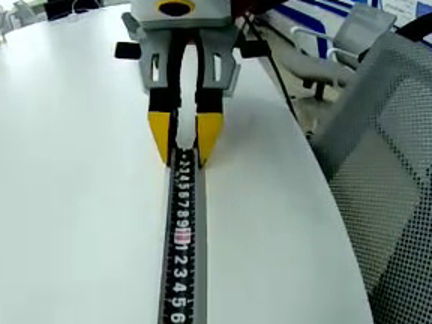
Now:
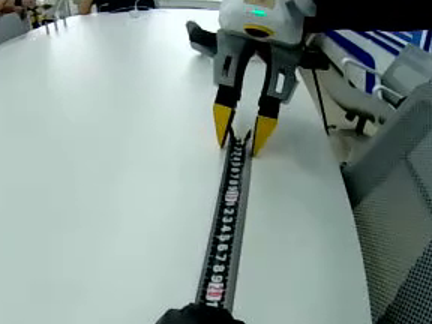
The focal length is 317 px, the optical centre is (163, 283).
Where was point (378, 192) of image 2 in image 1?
[352, 160]
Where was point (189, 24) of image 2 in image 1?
[127, 18]
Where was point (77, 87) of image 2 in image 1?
[20, 104]
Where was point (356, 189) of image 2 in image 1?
[328, 160]
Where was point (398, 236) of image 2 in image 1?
[380, 203]
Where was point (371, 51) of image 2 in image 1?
[319, 17]
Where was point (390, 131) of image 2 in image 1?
[357, 90]
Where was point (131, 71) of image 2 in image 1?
[73, 77]
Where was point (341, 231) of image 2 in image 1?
[318, 209]
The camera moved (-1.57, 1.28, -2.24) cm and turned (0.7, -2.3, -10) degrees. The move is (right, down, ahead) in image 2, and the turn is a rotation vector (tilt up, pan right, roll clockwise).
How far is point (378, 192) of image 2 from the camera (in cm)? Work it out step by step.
Match in image 1: (352, 160)
Lens distortion: too large to triangulate
Depth: about 27.1 cm
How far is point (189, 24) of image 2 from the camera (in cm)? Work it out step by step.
Match in image 1: (127, 18)
Lens distortion: too large to triangulate
Depth: about 49.2 cm
